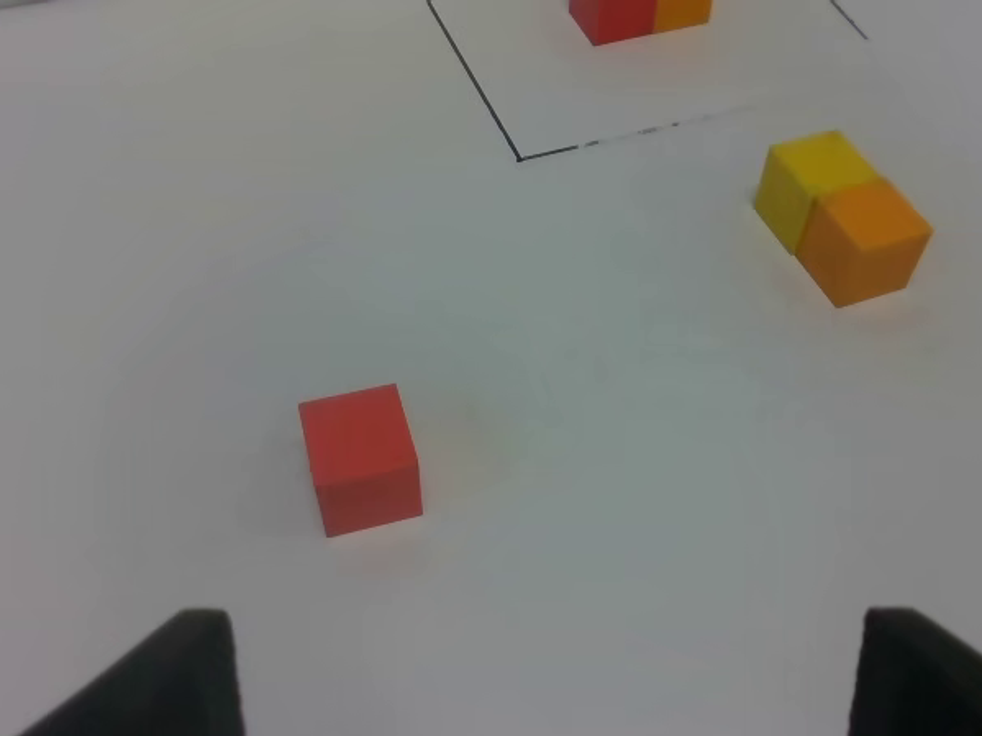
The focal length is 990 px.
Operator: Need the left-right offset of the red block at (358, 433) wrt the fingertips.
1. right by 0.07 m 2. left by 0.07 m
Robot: 2. left by 0.07 m
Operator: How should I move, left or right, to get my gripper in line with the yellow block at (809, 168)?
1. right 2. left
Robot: 1. right
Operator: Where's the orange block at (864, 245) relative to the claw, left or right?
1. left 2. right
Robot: 2. right
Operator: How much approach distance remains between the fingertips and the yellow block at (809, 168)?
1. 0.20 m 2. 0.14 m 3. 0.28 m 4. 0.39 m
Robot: 4. 0.39 m
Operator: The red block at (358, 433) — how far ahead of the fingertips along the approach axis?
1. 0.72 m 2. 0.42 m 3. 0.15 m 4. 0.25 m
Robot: 4. 0.25 m
